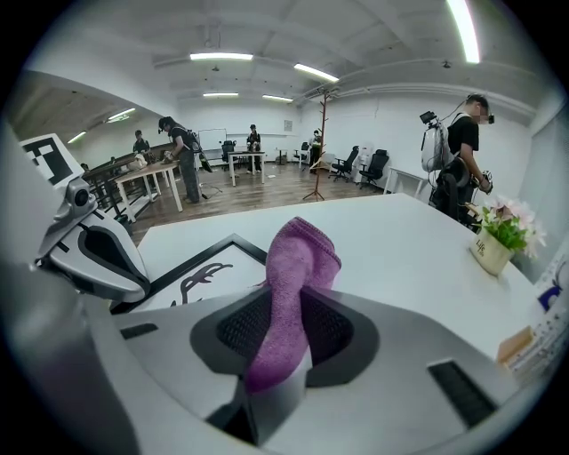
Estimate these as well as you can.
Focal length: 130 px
Which of the spot at pixel x=208, y=179 or the purple cloth is the shorter distance from the camera?
=> Measured from the camera, the closer of the spot at pixel x=208, y=179 and the purple cloth is the purple cloth.
